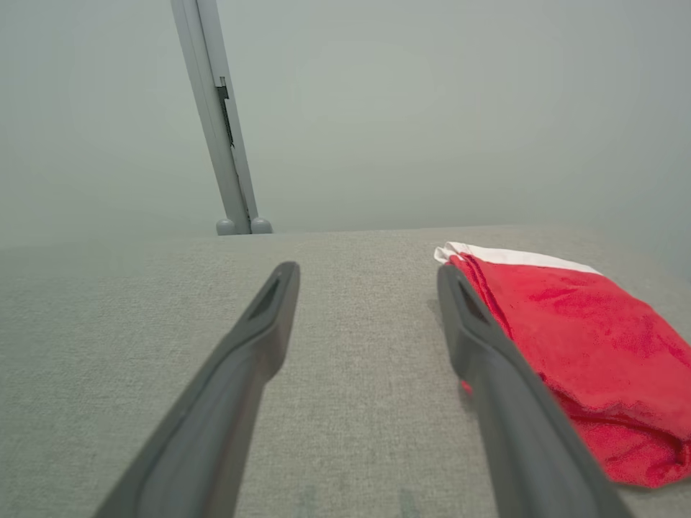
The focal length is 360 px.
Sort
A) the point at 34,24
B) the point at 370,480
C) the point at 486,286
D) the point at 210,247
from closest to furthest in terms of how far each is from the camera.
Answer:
1. the point at 370,480
2. the point at 486,286
3. the point at 210,247
4. the point at 34,24

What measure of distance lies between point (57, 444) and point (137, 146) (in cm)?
57.2

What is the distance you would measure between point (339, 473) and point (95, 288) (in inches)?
11.08

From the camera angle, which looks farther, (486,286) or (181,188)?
(181,188)

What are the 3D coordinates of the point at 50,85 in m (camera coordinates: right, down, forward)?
(-0.487, -0.287, 0.584)

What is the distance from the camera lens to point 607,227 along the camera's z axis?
66.7cm

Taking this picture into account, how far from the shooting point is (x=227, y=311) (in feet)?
0.93

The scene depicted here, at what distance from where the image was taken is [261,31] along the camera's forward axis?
0.52 meters

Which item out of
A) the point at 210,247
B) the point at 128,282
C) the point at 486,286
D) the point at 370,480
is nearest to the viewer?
the point at 370,480

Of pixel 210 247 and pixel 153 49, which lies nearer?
pixel 210 247

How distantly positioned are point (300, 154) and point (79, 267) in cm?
37.6

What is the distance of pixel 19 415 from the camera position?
216 mm

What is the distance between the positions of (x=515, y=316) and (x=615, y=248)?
0.25 meters

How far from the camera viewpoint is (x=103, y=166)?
66.1 cm

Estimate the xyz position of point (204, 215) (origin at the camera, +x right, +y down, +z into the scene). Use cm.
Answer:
(-27.9, -8.7, 70.8)

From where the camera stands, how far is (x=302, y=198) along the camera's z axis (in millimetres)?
675

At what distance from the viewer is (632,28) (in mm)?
478

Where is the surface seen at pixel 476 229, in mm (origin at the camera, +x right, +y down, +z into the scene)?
(156, -36, 405)

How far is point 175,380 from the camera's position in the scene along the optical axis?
9.06 inches

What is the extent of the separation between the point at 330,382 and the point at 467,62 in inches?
20.93

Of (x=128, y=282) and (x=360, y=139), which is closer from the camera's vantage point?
(x=128, y=282)

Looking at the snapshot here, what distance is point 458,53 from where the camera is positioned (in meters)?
0.52

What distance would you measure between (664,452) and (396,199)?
0.55m
